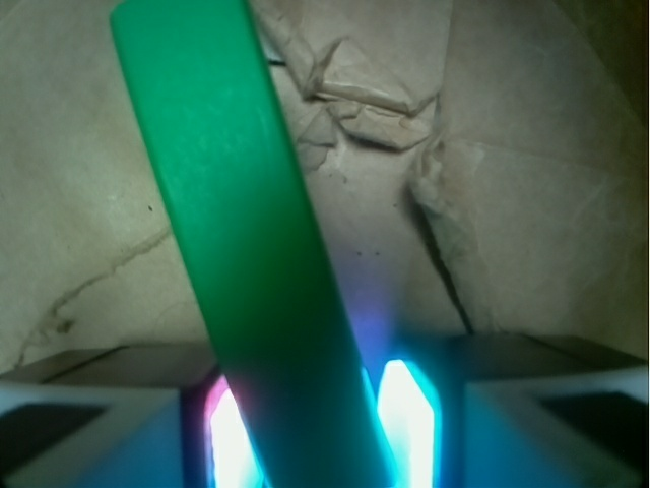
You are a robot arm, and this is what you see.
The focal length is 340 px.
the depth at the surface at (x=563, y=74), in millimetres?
63
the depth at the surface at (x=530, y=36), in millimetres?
62
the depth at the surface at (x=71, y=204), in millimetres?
62
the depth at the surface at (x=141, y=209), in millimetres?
62
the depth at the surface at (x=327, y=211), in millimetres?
63
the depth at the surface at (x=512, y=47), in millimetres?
62
